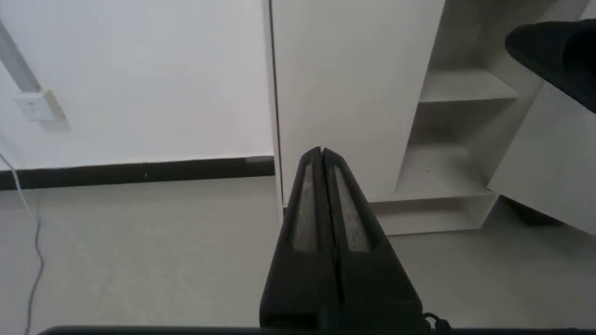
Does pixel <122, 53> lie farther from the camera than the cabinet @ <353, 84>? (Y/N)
Y
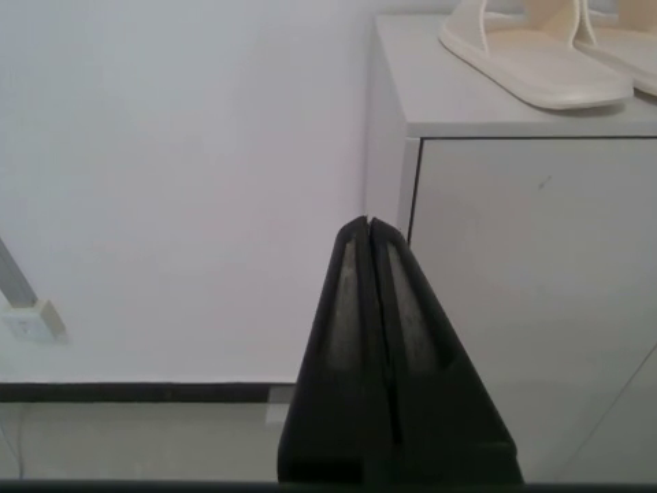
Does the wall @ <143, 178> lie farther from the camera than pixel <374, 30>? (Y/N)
Y
